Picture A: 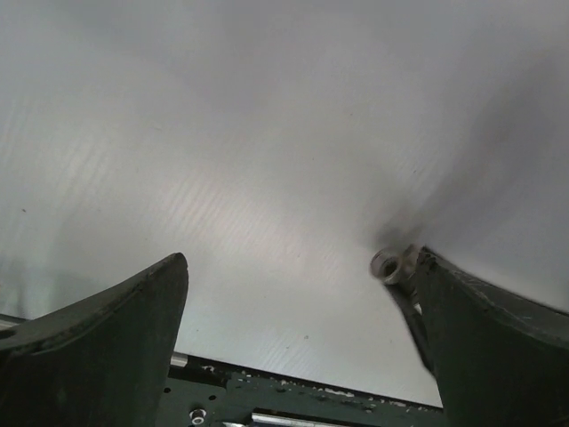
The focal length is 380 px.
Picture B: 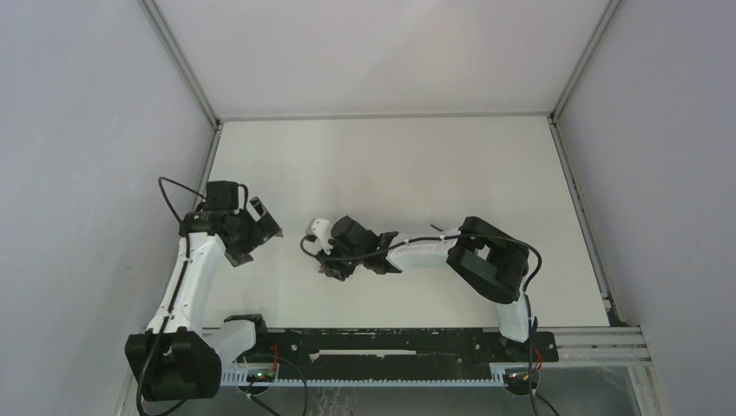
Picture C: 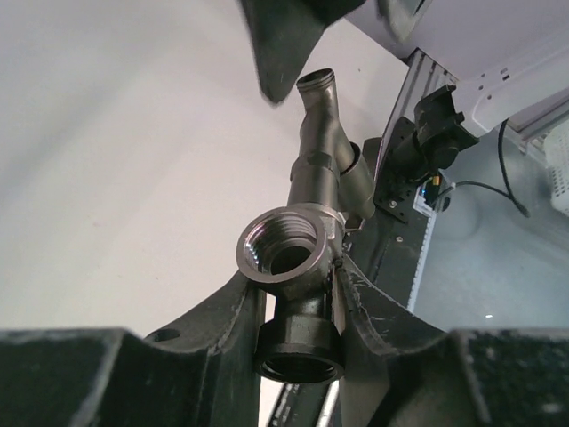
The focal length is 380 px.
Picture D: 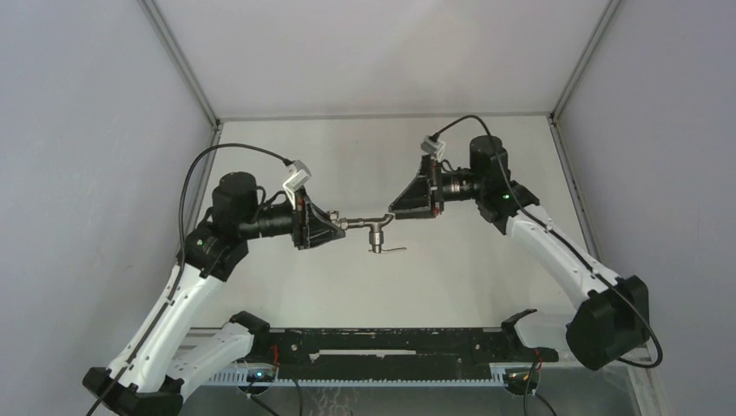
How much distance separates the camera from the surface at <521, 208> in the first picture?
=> roughly 12.6in
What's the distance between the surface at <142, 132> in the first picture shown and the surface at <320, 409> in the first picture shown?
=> roughly 12.6in
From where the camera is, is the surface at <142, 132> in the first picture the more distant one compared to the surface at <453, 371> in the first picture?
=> yes
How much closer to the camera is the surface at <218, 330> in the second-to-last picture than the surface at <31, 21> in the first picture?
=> 4.2in
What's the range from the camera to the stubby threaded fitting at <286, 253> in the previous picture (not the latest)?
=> roughly 4.8in
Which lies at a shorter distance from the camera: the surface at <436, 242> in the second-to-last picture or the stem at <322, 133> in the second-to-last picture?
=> the stem at <322, 133> in the second-to-last picture
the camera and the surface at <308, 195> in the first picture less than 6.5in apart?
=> no
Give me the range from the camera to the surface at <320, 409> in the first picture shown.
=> roughly 15.2in
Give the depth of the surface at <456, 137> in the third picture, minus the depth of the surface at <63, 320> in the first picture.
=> 15.6in
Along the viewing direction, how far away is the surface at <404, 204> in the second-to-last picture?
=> roughly 22.8in
